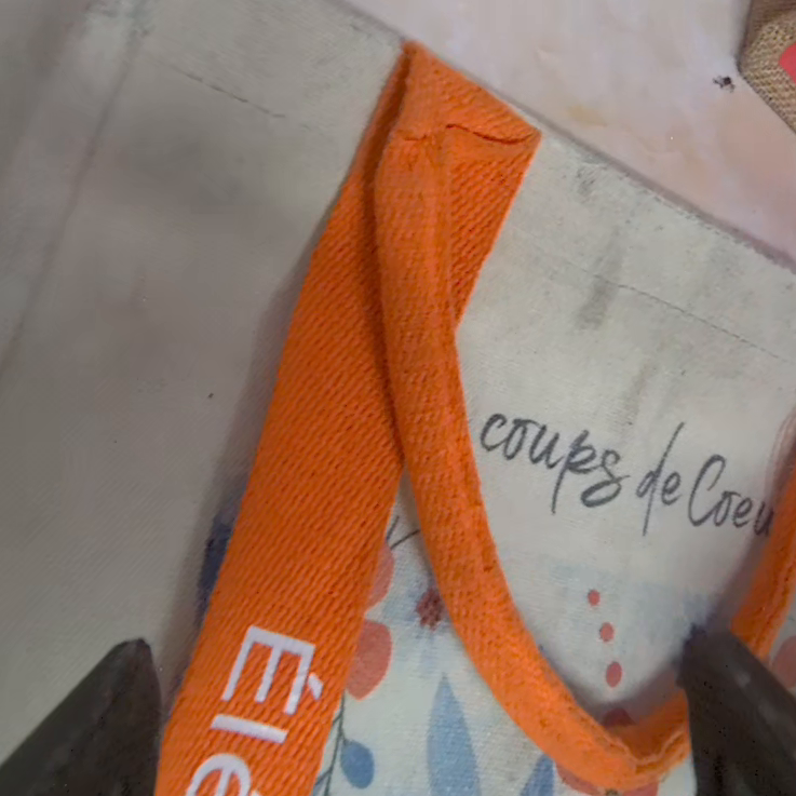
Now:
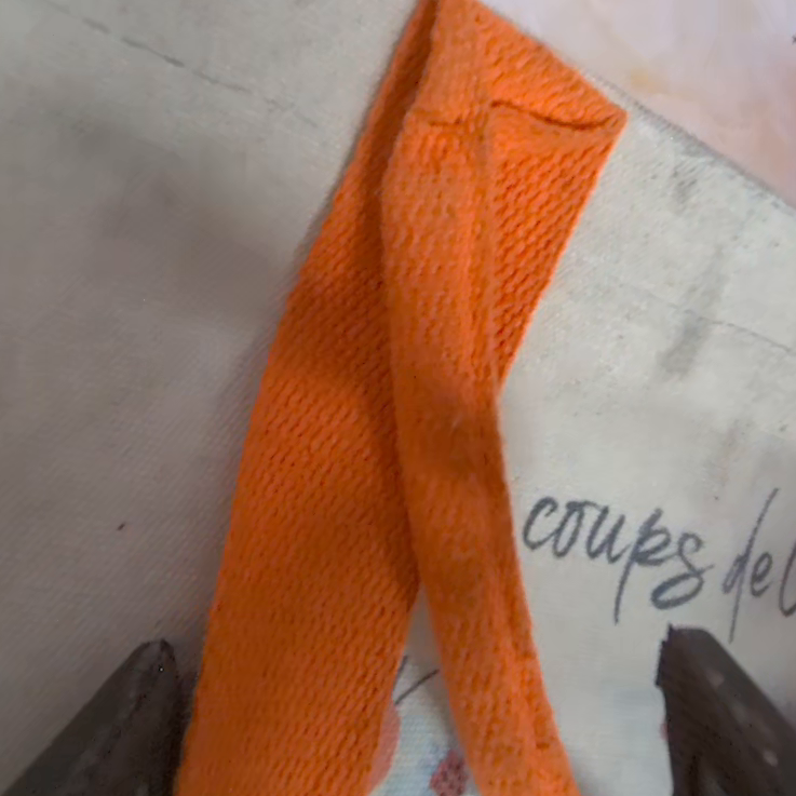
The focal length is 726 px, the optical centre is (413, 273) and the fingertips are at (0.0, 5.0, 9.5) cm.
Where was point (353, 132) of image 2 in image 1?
[356, 145]
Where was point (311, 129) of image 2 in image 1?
[328, 143]
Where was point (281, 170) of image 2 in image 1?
[308, 169]
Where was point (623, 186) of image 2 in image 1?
[542, 183]
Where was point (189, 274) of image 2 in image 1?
[249, 234]
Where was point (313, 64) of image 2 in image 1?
[330, 101]
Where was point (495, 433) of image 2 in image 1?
[450, 350]
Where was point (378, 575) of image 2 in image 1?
[374, 453]
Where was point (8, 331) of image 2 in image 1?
[140, 267]
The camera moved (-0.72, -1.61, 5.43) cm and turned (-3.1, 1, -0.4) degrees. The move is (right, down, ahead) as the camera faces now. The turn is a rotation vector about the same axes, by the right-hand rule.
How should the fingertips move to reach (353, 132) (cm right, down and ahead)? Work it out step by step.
In image 1: (356, 145)
Lens distortion: small, but non-square pixels can throw off triangulation
Estimated depth ≈ 11.1 cm
Right of the camera ≈ -0.9 cm
Down from the camera ≈ -2.0 cm
Offset = (right, down, depth) - fingertips = (-0.9, -2.0, 11.1) - (0.0, 5.0, 9.5) = (-0.9, -7.0, 1.6) cm
If I closed now, would that point be between the fingertips? no
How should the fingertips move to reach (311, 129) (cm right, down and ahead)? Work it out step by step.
In image 1: (328, 143)
Lens distortion: small, but non-square pixels can throw off triangulation
Estimated depth ≈ 10.9 cm
Right of the camera ≈ -1.5 cm
Down from the camera ≈ -2.0 cm
Offset = (right, down, depth) - fingertips = (-1.5, -2.0, 10.9) - (0.0, 5.0, 9.5) = (-1.5, -7.0, 1.4) cm
If I closed now, would that point be between the fingertips? no
